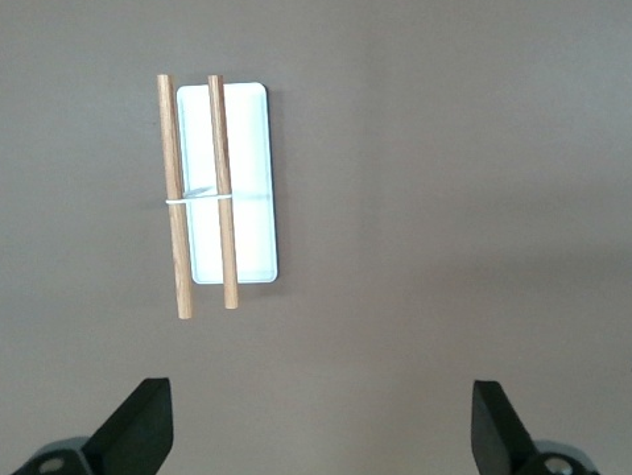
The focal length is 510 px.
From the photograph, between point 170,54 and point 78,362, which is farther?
point 78,362

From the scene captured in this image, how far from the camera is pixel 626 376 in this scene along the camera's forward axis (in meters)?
0.62

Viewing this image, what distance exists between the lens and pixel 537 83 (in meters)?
0.57

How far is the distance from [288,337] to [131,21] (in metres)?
0.43

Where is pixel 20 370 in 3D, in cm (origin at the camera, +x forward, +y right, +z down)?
(71.0, -39.0, 17.5)

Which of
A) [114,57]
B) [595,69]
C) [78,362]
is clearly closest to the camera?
[595,69]

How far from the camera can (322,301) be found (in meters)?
0.65

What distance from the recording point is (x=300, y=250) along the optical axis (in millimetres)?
640

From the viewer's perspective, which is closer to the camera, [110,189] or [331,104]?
[331,104]

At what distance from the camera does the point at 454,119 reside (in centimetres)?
59.2

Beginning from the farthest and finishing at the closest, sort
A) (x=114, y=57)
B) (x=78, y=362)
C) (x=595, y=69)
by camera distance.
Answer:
(x=78, y=362) > (x=114, y=57) > (x=595, y=69)

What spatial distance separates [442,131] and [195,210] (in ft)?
1.03

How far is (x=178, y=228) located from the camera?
51.8cm

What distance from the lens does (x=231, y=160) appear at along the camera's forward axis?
624 mm

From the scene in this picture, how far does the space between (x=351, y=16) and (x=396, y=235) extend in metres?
0.27

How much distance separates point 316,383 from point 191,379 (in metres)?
0.16

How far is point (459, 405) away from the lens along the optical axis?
654 millimetres

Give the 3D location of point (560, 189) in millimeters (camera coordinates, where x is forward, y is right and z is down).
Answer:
(592, 294, -58)

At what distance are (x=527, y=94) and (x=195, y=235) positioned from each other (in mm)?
434

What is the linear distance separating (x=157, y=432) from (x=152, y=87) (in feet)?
1.81

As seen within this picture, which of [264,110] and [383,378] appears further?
[383,378]

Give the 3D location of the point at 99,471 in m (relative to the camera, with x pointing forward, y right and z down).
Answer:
(0.120, -0.048, 0.052)

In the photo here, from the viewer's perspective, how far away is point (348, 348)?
0.66 m
